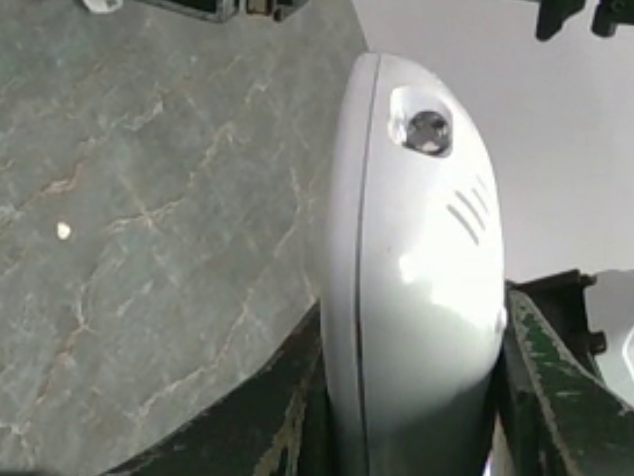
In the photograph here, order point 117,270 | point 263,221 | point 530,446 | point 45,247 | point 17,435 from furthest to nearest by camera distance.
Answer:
point 263,221 → point 117,270 → point 45,247 → point 17,435 → point 530,446

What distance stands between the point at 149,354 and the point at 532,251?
1.728 ft

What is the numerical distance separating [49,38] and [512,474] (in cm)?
31.8

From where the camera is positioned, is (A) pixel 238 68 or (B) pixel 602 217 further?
(B) pixel 602 217

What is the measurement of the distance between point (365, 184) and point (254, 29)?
1.570 feet

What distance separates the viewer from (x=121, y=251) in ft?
1.259

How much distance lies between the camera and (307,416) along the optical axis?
0.097 meters

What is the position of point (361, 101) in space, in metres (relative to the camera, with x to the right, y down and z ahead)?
(0.006, -0.017, 0.111)

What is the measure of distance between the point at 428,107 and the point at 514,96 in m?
0.700

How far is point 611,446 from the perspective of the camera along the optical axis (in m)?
0.084

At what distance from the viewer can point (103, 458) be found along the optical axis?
343 millimetres

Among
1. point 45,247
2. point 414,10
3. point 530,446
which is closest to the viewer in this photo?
point 530,446

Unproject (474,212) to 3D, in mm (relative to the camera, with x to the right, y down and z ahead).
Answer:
(19, -3, 106)

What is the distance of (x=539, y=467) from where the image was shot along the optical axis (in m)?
0.083

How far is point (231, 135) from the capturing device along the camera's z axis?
49.7cm

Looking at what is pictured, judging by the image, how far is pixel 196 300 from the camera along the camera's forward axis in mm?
424

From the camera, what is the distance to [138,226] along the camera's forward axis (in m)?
0.398

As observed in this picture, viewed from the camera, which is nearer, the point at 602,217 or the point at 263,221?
the point at 263,221

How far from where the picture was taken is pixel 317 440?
0.098m

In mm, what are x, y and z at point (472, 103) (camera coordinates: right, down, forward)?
(139, -120, 796)

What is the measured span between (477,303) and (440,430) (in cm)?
1.6

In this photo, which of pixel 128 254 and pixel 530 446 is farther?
pixel 128 254

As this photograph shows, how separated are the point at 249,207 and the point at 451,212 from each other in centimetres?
39.7
